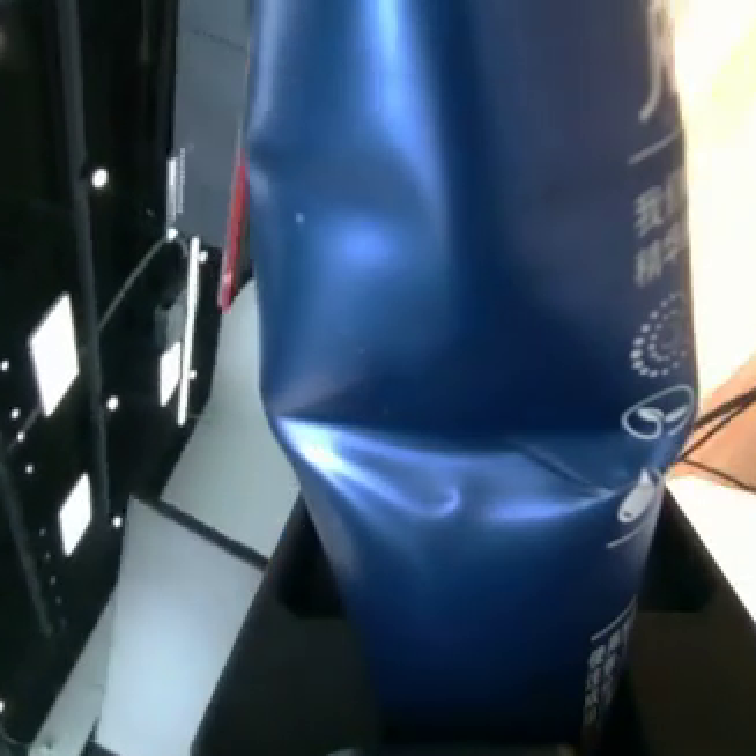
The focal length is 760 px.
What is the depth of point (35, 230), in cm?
356.0
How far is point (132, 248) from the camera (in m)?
4.251
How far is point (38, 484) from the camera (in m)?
4.145
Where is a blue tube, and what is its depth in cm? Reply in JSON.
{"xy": [463, 324], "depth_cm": 5.2}
